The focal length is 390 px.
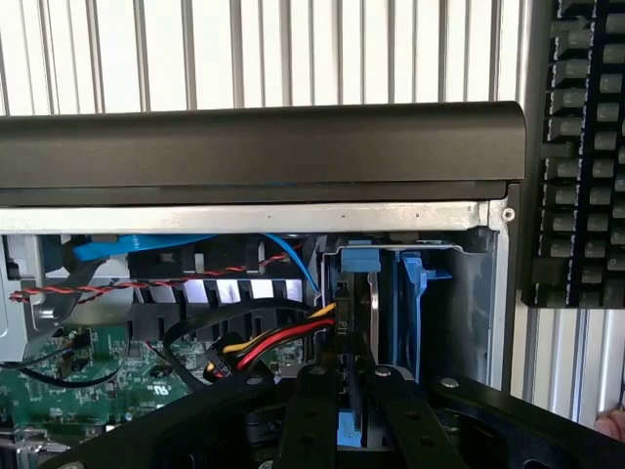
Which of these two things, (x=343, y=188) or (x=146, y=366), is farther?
(x=146, y=366)

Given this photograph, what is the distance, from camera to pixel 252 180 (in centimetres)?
14.6

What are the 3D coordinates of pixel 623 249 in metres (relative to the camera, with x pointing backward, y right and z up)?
(-0.276, 0.227, -0.008)

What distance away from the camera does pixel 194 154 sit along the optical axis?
0.147 metres

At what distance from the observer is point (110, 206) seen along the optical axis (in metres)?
0.154

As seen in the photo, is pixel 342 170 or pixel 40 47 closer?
pixel 342 170

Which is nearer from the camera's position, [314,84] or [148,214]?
[148,214]

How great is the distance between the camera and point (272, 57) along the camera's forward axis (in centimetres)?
31.4

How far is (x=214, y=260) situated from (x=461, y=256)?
13.3cm

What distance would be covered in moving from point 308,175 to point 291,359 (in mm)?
218

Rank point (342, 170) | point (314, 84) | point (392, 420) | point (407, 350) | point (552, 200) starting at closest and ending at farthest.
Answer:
point (392, 420) < point (342, 170) < point (407, 350) < point (552, 200) < point (314, 84)

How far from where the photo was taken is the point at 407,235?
0.153 metres

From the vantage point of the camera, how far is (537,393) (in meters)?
0.333

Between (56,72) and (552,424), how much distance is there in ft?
1.325

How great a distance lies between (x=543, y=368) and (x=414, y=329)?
212mm

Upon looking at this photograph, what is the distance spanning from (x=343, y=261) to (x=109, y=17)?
30.7 cm

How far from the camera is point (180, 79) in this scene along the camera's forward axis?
0.320 metres

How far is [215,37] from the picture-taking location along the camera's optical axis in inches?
12.40

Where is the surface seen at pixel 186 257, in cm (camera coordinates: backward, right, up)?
(-21.9, -7.2, -1.1)

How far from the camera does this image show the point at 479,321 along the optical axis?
18.0 centimetres

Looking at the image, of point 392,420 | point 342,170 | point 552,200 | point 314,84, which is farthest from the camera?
point 314,84

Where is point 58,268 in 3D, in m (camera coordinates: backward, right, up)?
(-0.180, -0.120, -0.014)

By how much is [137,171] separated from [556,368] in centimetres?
36.0
